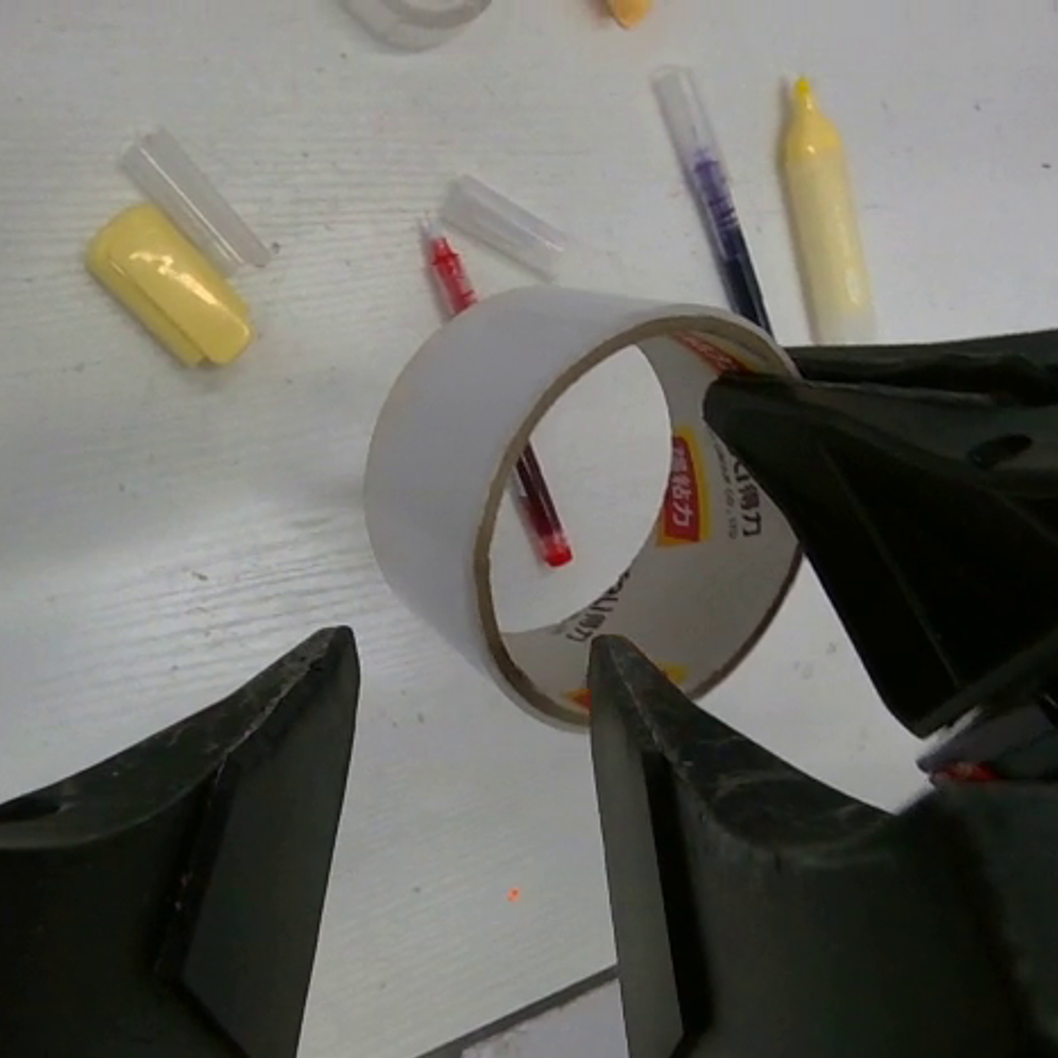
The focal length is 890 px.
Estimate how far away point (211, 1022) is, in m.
0.08
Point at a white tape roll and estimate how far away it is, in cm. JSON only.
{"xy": [707, 583], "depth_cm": 20.1}
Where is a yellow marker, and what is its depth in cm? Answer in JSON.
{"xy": [814, 152], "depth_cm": 32.1}
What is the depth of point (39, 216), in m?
0.23
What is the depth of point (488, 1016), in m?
0.34
